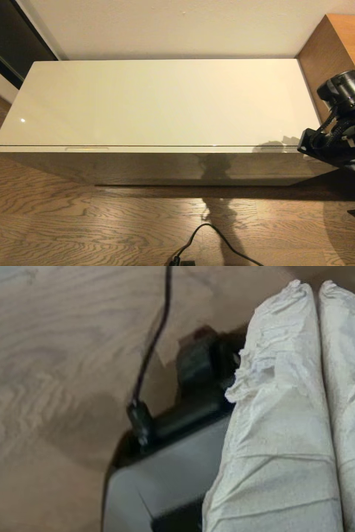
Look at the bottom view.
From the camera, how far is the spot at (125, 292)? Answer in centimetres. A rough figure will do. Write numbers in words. eighty-four centimetres
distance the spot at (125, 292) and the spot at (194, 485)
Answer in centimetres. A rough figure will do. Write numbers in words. thirty-one centimetres
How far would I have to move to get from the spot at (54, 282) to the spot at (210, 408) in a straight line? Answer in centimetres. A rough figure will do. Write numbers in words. thirty-three centimetres
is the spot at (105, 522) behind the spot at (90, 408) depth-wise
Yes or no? no
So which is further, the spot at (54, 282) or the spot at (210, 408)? the spot at (54, 282)
